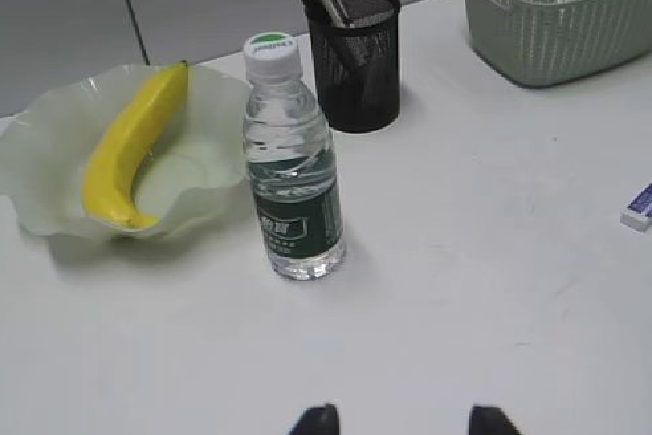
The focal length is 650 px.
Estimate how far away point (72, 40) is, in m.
0.62
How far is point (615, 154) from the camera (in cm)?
57.0
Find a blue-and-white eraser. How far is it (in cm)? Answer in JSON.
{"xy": [644, 210], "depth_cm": 50.5}
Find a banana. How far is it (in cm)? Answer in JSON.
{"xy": [138, 126], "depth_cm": 54.8}
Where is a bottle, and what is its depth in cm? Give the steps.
Location: (288, 143)
Opposite edges: (246, 162), (333, 149)
Size in the image = √((333 - 246)² + (162 - 149)²) = 88 px
True size ≈ 5.5 cm
Depth = focal length · true size / size in the image = 650 · 5.5 / 88 = 40.6 cm
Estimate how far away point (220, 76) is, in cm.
58.0
